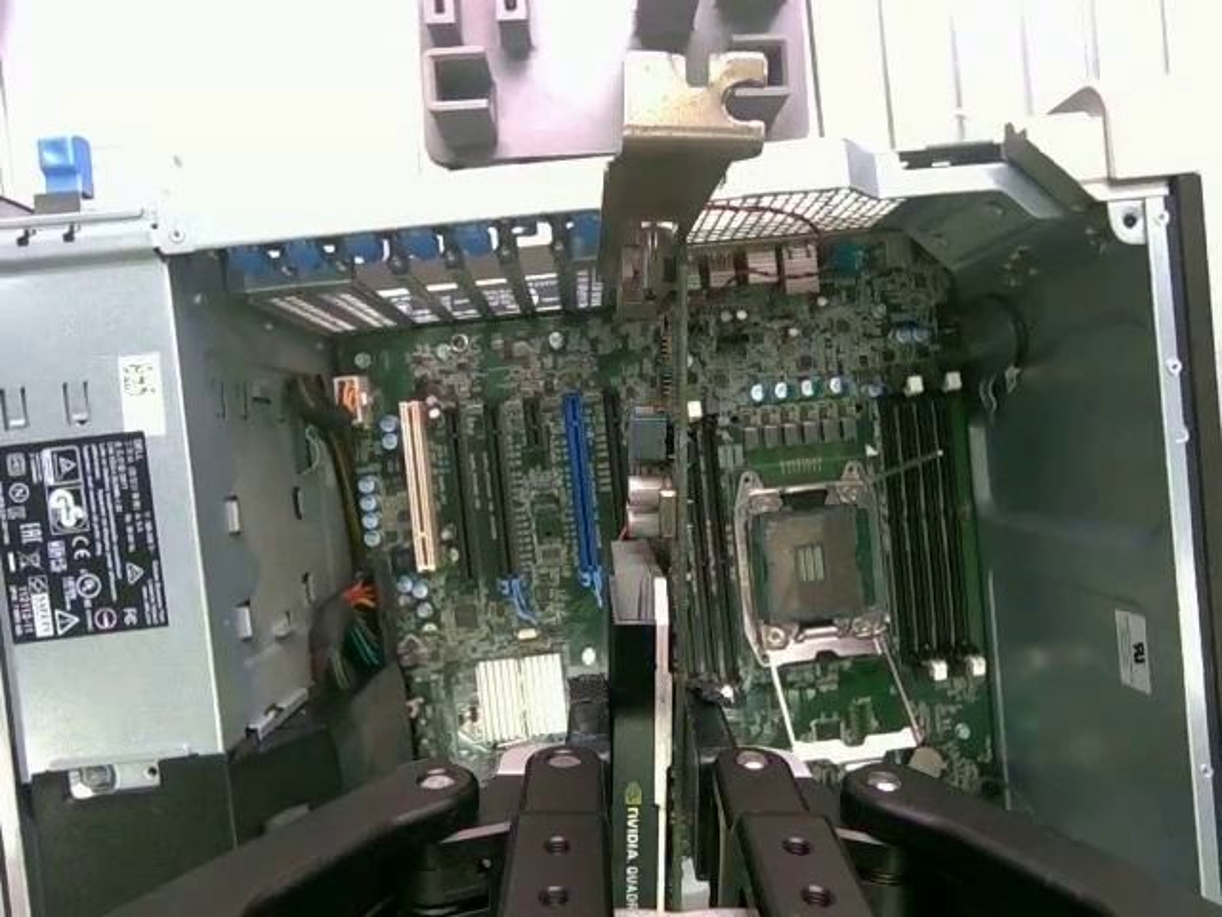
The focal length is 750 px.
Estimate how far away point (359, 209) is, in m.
0.239
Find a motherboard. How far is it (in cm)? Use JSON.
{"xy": [516, 438], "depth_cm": 39.1}
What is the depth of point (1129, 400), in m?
0.268
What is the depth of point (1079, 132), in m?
0.249
